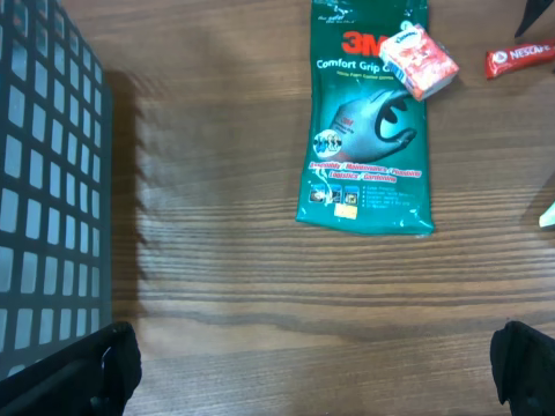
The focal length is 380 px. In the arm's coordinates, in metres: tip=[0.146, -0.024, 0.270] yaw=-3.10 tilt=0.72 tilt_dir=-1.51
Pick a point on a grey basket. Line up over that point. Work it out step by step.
Grey basket: at (31, 98)
Going straight down, the gripper lands at: (324, 318)
Gap right in the picture ≈ -0.209 m
Gap up in the picture ≈ 0.151 m
Picture right, in the arm's axes = (cos(yaw), sin(yaw)) = (cos(-3.10), sin(-3.10)) = (-0.999, -0.042)
Picture up, in the arm's axes = (-sin(yaw), cos(yaw)) = (0.042, -0.999)
Move = gap right · picture right + gap up · picture up = -0.209 · (-0.999, -0.042) + 0.151 · (0.042, -0.999) = (0.215, -0.142) m
New position = tip + move = (0.146, -0.024) + (0.215, -0.142) = (0.361, -0.166) m
Distance to move = √(0.215² + (-0.142)²) = 0.258 m
Lined up before the move (within 0.02 m)? 0.258 ≥ 0.02, so no
